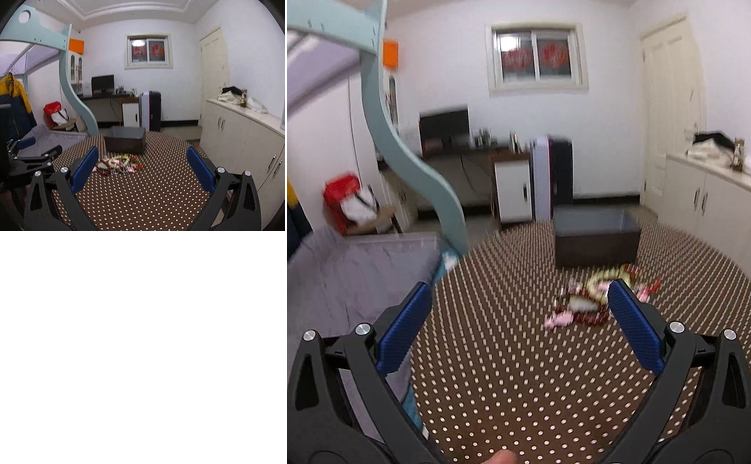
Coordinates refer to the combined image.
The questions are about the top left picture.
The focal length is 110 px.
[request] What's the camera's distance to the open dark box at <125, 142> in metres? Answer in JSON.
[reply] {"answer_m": 0.36}
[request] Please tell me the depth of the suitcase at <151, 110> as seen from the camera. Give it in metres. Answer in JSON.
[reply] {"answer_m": 1.82}
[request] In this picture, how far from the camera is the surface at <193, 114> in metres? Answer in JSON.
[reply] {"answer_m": 2.36}
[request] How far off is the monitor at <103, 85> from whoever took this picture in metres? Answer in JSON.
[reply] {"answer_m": 2.13}
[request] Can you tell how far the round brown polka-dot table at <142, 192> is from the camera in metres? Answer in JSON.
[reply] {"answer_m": 0.22}
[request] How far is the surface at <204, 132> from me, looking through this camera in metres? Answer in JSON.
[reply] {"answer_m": 1.29}
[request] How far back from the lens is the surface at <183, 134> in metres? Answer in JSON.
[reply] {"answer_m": 1.98}
